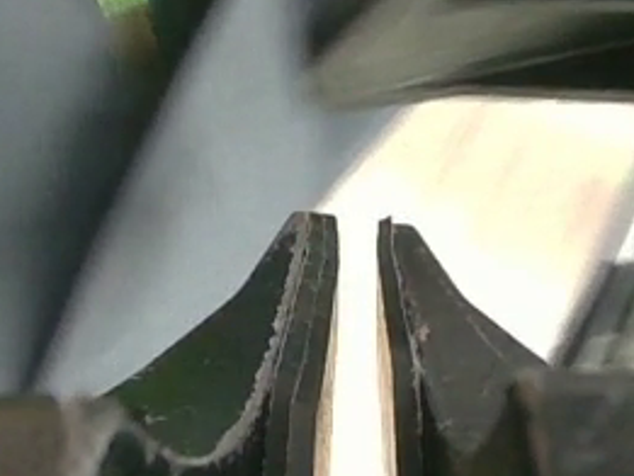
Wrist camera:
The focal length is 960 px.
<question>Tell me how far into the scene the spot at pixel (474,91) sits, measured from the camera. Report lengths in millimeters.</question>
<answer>189 mm.</answer>
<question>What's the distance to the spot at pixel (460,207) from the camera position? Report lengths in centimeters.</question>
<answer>28.2 cm.</answer>
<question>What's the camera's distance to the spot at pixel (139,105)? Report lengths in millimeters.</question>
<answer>169 mm.</answer>
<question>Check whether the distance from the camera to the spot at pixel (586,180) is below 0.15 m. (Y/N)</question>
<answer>N.</answer>
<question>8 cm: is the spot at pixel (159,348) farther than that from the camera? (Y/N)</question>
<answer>Y.</answer>
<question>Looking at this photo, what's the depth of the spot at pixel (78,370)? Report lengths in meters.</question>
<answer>0.171 m.</answer>
